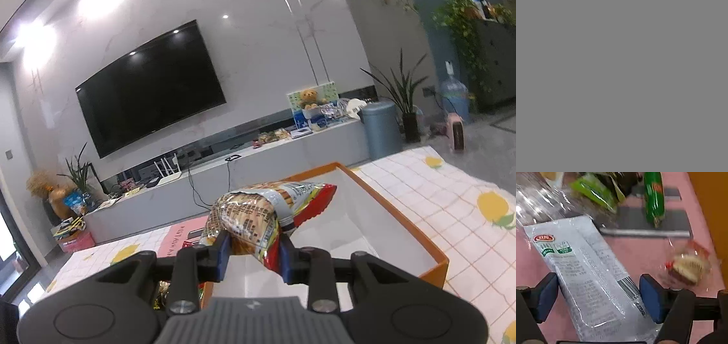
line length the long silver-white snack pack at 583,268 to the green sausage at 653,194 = 13.3 centimeters
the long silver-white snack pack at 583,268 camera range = 15.4 centimeters
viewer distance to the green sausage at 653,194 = 24.5 centimeters
